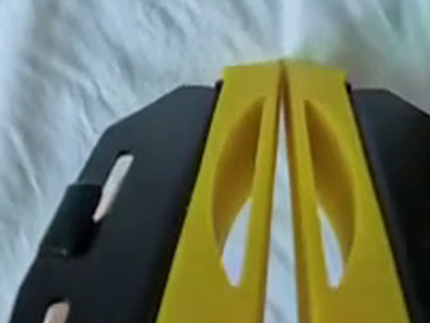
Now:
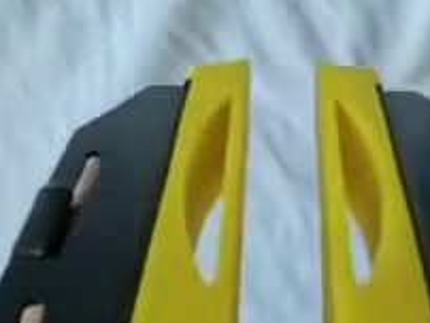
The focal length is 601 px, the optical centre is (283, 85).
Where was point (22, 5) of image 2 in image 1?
out of view
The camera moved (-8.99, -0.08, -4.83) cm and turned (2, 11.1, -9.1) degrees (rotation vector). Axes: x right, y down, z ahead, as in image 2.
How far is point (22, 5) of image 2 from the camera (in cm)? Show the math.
In image 1: out of view, so can't triangulate
Estimated depth ≈ 25.4 cm
